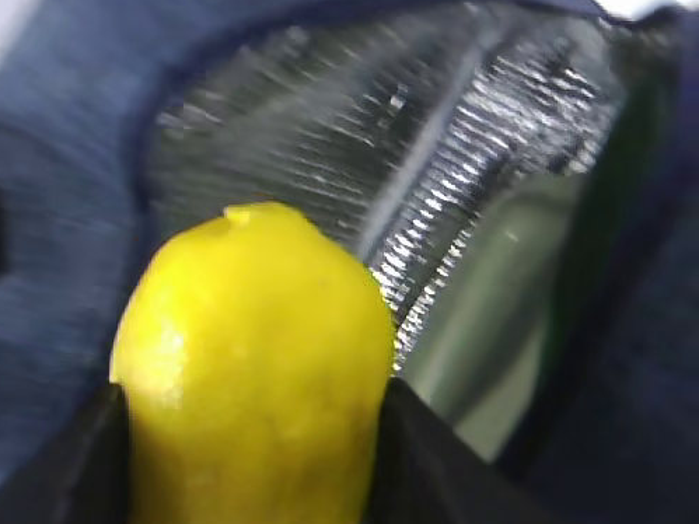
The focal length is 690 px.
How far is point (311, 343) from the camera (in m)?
0.101
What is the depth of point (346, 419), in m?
0.104
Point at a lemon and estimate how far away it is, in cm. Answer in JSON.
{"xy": [252, 356], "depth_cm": 10.0}
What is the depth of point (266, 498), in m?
0.102
